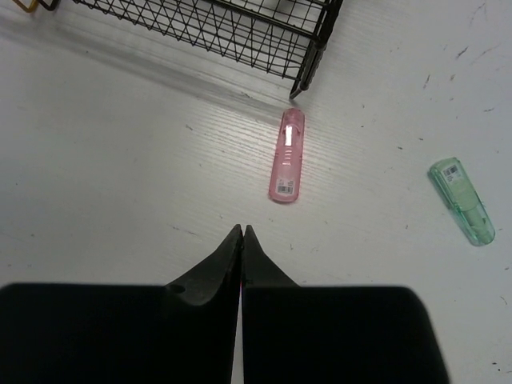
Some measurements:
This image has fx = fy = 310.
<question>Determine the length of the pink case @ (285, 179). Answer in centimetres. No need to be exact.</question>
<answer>~8 centimetres.</answer>
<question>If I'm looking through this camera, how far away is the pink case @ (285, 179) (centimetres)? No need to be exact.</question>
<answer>~28 centimetres.</answer>
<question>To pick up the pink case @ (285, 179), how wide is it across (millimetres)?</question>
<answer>~24 millimetres.</answer>
